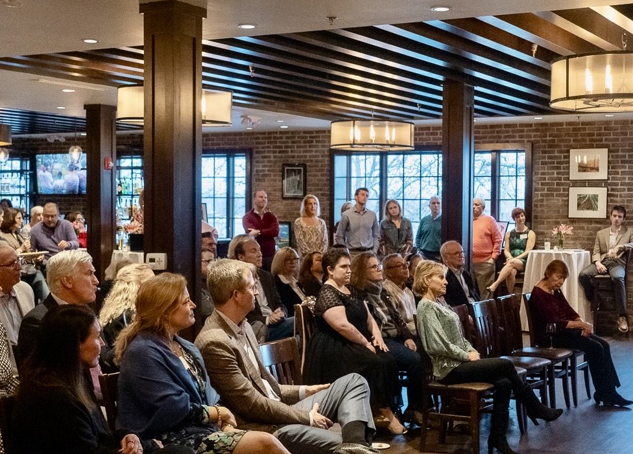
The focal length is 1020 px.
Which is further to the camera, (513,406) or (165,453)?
(513,406)

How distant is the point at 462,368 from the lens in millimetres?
6453

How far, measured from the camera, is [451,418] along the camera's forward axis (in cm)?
641

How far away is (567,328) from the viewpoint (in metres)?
7.85

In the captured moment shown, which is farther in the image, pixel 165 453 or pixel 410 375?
pixel 410 375

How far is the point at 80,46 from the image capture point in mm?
8612

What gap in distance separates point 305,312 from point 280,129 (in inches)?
424

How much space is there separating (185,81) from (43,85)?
17.2 feet

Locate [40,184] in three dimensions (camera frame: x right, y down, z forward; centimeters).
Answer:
(-559, -85, 2100)

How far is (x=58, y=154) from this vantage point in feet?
68.3

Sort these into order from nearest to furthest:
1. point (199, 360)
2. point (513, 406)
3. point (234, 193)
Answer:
point (199, 360) → point (513, 406) → point (234, 193)

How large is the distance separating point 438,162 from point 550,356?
905 cm

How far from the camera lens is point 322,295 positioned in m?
6.50

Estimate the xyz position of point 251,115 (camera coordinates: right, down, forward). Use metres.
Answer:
(-0.94, -1.61, 14.94)

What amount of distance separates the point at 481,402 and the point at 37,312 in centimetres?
286

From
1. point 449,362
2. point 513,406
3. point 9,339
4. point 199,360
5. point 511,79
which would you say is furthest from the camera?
point 511,79

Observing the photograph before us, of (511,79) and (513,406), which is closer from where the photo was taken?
(513,406)

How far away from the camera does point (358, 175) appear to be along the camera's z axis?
55.7 feet

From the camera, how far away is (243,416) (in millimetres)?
4276

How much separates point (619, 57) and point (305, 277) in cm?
282

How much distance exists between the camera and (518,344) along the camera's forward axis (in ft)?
26.7

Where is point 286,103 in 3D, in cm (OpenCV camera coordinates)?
(-36, -154, 1290)

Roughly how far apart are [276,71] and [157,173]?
3506 millimetres
